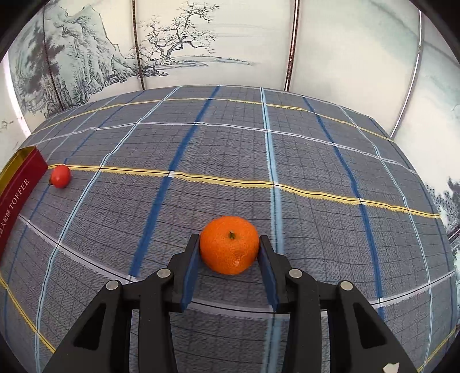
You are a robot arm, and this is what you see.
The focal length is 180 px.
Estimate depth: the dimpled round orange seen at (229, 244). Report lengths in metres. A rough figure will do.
About 0.10 metres.
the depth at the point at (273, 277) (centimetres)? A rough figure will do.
It's about 7 centimetres away.
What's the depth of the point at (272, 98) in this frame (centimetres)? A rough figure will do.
Around 33 centimetres.
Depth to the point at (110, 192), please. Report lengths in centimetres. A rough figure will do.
Looks like 16 centimetres.
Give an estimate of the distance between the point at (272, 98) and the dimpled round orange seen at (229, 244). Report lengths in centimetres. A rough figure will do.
They're about 34 centimetres apart.
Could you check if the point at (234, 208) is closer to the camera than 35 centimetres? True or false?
True.
